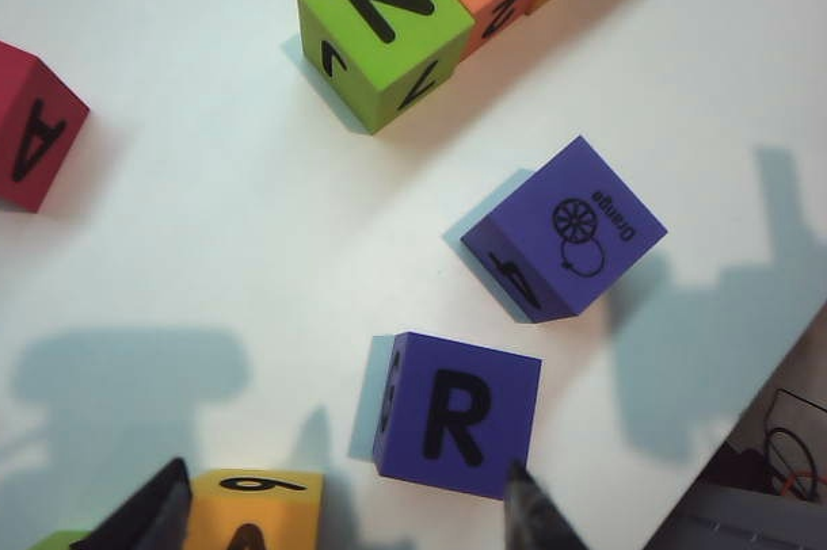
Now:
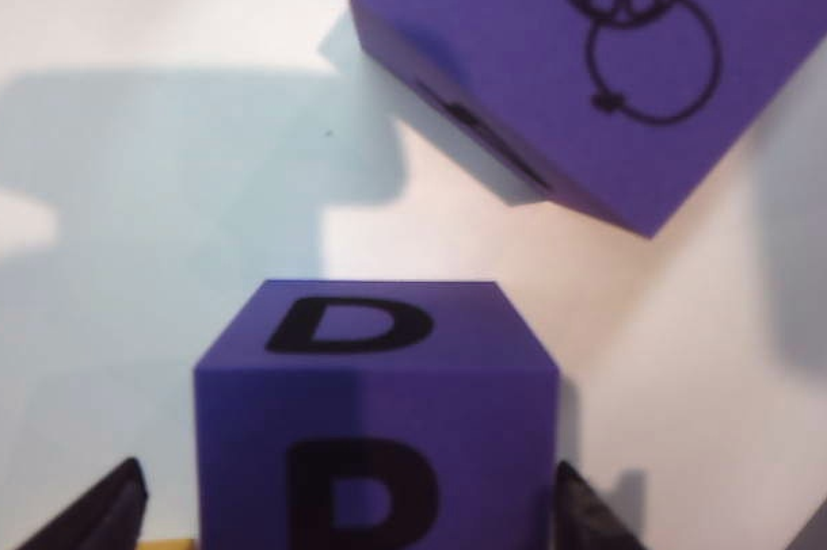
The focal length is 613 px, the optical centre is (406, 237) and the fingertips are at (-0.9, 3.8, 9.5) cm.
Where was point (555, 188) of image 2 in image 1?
[541, 306]
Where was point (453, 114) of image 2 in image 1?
[500, 271]
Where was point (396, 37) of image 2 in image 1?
[489, 234]
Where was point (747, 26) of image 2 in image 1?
[613, 250]
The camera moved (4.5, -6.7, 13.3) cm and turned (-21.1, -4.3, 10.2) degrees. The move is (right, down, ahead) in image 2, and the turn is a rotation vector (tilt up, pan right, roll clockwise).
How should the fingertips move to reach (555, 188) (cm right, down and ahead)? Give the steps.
In image 1: (541, 306)
Lens distortion: small
Without the rotation = (541, 306) rotated by (21.1, 4.3, -10.2) degrees = (586, 45)
Disparity in y = 45 - 188 = -143 px
Pixels from centre = 45 - 237 = -192 px
Depth = (focal length * move down - pixels from centre * move ahead) / disparity = (613 * (-6.7) - (-192) * 13.3) / (-143) = (-4107.1 - (-2553.6)) / (-143) = -1553.5 / (-143) = 10.9 cm
Right of the camera = (x - centre x) * depth / focal length = (555 - 406) * 10.9 / 613 = 2.6 cm
Down from the camera = (y - centre y) * depth / focal length = (188 - 237) * 10.9 / 613 = -0.9 cm
Offset = (right, down, depth) - fingertips = (2.6, -0.9, 10.9) - (-0.9, 3.8, 9.5) = (3.5, -4.7, 1.4) cm
Would closing now pinch that exact spot? no
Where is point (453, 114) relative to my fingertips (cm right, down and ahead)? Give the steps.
In image 1: (500, 271)
Lens distortion: small
Without the rotation = (500, 271) rotated by (21.1, 4.3, -10.2) degrees = (538, 15)
Disparity in y = 15 - 114 = -99 px
Pixels from centre = 15 - 237 = -222 px
Depth = (focal length * move down - pixels from centre * move ahead) / disparity = (613 * (-6.7) - (-222) * 13.3) / (-99) = (-4107.1 - (-2952.6)) / (-99) = -1154.5 / (-99) = 11.7 cm
Right of the camera = (x - centre x) * depth / focal length = (453 - 406) * 11.7 / 613 = 0.9 cm
Down from the camera = (y - centre y) * depth / focal length = (114 - 237) * 11.7 / 613 = -2.3 cm
Offset = (right, down, depth) - fingertips = (0.9, -2.3, 11.7) - (-0.9, 3.8, 9.5) = (1.8, -6.1, 2.2) cm
Would closing now pinch that exact spot? no
